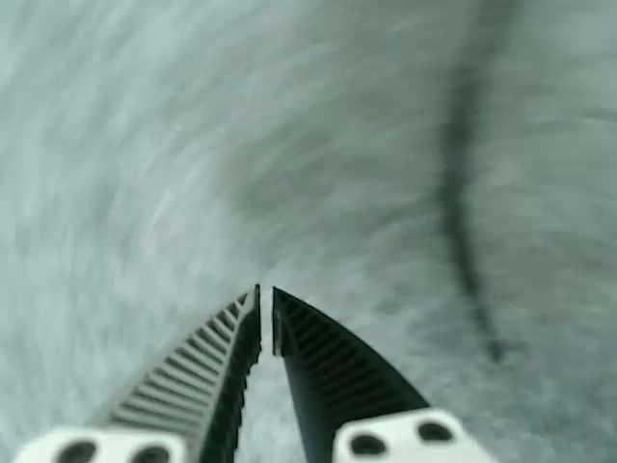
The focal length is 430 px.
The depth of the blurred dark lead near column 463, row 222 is 12.8 centimetres.
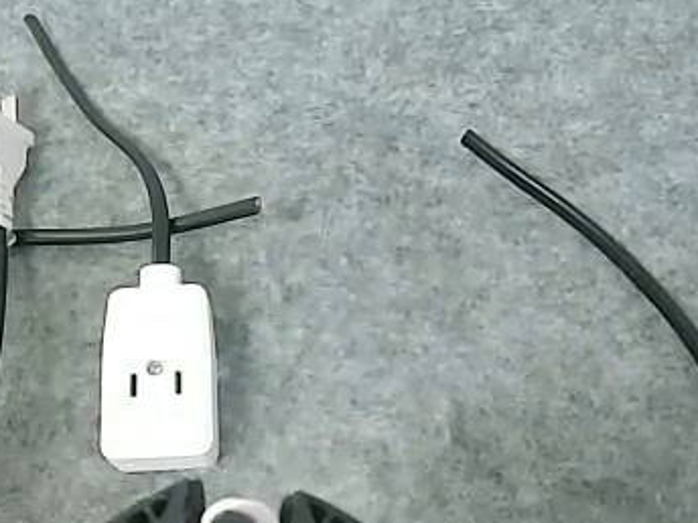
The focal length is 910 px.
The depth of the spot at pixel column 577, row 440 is 24.2 centimetres.
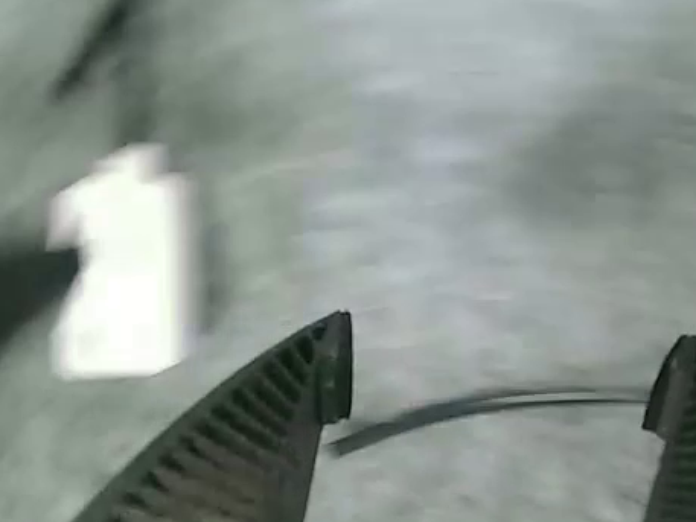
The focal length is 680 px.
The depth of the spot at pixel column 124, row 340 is 21.0 centimetres.
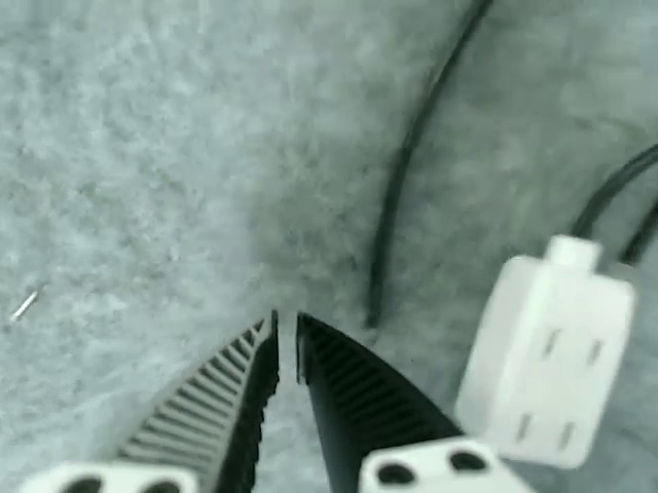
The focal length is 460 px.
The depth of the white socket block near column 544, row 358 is 11.2 centimetres.
